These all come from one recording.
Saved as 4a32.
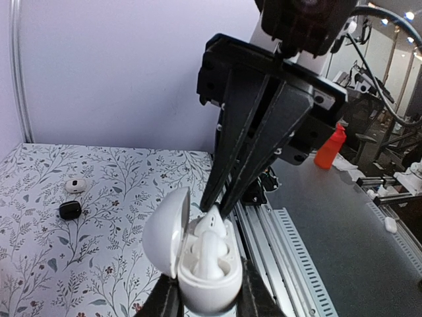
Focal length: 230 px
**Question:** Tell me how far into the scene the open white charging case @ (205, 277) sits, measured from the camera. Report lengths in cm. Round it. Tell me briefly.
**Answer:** The open white charging case @ (205, 277) sits about 7 cm away.

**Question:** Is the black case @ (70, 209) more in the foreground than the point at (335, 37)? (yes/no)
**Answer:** no

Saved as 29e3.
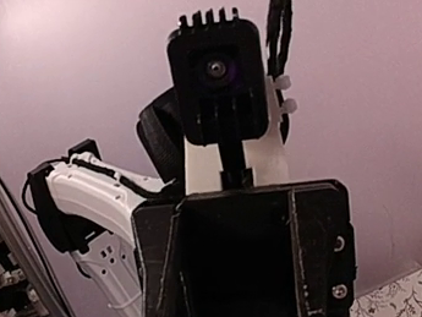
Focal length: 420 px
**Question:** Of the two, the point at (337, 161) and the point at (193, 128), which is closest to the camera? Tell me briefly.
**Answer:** The point at (193, 128) is closer.

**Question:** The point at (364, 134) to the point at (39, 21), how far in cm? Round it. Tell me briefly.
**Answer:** Just about 61 cm.

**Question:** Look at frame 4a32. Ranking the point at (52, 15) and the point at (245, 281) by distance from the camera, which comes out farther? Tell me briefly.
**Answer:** The point at (52, 15), I'd say.

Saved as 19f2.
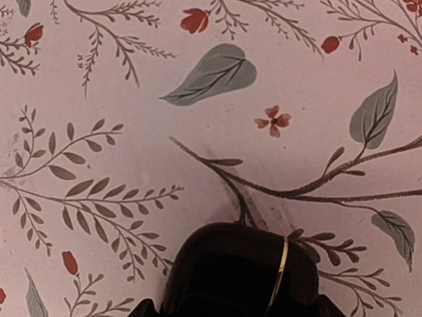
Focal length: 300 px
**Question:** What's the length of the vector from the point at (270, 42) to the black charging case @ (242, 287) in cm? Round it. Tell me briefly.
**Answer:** approx 8 cm

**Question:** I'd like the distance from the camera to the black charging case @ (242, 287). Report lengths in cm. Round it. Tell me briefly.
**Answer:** 8 cm.

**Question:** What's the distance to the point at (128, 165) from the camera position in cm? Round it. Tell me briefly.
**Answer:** 10 cm or so.

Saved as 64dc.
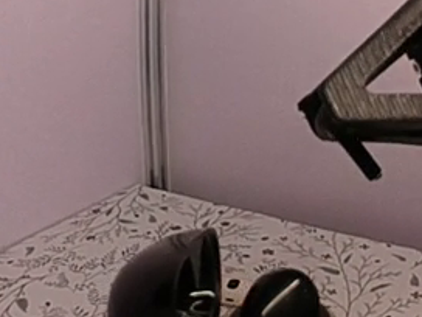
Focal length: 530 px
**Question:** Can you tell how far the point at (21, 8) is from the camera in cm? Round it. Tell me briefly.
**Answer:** Depth: 67 cm.

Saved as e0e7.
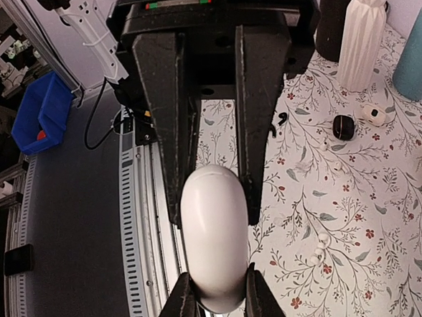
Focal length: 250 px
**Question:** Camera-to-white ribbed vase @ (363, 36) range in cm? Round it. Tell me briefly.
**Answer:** Looks like 35 cm.

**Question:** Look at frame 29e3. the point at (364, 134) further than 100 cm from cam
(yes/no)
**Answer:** no

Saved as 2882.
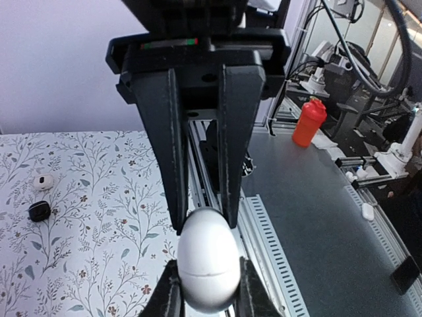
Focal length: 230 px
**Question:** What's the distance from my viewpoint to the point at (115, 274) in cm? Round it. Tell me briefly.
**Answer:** 35 cm from the camera.

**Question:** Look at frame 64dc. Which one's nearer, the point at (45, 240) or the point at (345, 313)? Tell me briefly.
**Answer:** Looks like the point at (345, 313).

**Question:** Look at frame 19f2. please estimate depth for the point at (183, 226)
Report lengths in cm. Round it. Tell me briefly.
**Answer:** 10 cm from the camera.

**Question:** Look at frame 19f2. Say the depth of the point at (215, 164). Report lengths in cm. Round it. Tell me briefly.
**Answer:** 10 cm.

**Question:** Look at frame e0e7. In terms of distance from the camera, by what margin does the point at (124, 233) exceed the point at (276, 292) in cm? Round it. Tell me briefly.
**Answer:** Around 11 cm deeper.

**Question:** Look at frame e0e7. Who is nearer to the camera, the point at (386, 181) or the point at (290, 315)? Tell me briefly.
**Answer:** Looks like the point at (290, 315).

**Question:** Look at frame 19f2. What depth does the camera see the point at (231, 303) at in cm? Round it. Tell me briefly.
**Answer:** 8 cm, roughly.

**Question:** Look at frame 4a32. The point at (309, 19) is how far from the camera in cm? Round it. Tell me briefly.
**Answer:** It's 8 cm away.

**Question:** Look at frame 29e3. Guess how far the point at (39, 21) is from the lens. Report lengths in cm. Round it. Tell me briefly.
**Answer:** 67 cm, roughly.

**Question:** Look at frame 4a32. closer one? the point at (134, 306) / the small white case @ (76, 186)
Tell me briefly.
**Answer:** The nearer one is the point at (134, 306).

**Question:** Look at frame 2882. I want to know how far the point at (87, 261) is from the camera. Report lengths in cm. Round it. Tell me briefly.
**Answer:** 35 cm.

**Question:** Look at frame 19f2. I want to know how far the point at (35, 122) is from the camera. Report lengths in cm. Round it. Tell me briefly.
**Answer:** Approximately 11 cm.

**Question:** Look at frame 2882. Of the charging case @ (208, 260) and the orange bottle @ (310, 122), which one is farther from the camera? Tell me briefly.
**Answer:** The orange bottle lies farther out.

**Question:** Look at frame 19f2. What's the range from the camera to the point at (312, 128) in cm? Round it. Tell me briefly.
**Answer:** Maybe 10 cm.

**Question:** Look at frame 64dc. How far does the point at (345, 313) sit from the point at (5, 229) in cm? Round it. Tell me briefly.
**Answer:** They're about 47 cm apart.

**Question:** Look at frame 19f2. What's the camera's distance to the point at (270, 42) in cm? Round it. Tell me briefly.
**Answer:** Roughly 10 cm from the viewpoint.

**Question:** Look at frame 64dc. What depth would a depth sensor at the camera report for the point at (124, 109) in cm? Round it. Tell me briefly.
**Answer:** It's 89 cm away.

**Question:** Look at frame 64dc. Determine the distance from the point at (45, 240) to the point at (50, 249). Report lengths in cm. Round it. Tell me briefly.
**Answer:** About 3 cm.

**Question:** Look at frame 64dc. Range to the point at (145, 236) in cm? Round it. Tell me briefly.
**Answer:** Looks like 76 cm.

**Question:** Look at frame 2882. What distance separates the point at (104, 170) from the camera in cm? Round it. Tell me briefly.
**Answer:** 53 cm from the camera.

